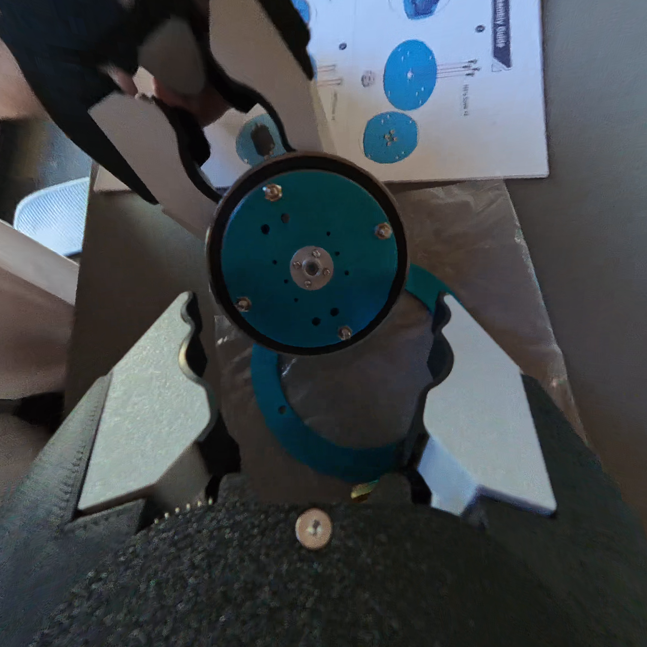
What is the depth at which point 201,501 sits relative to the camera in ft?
0.23

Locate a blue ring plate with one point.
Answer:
(303, 443)

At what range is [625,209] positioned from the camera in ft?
0.51

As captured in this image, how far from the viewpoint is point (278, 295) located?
0.451ft

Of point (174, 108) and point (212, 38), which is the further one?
point (174, 108)

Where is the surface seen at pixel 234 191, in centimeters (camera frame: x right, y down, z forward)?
(-3.7, -5.5, 12.5)

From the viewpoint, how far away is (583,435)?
0.14 meters

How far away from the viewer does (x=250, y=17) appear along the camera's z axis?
0.11 m

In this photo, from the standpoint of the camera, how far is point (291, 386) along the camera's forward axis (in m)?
0.17

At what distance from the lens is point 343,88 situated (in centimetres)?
19.4

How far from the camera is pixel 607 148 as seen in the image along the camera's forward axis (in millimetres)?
162

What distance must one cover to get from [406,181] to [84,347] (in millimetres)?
225

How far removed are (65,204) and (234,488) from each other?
1.525ft

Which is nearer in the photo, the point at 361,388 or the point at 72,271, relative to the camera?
the point at 361,388

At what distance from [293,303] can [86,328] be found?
0.494ft

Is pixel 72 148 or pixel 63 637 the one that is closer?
pixel 63 637

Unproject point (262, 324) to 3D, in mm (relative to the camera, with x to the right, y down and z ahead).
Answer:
(-29, 0, 141)

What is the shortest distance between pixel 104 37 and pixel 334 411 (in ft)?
0.58
